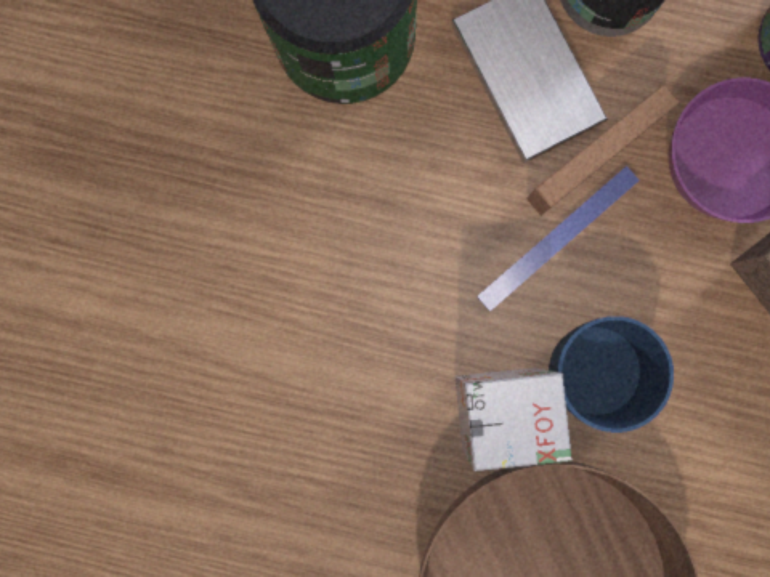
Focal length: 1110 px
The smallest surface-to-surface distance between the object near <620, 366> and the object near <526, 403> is 0.003 m.
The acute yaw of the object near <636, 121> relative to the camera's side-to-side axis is 39 degrees.
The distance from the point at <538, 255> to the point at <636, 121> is 0.085 m.
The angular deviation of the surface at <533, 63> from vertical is 90 degrees.
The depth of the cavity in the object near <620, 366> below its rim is 0.053 m.
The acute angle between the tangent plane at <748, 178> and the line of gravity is 90 degrees.
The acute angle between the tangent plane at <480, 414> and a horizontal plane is 0 degrees.
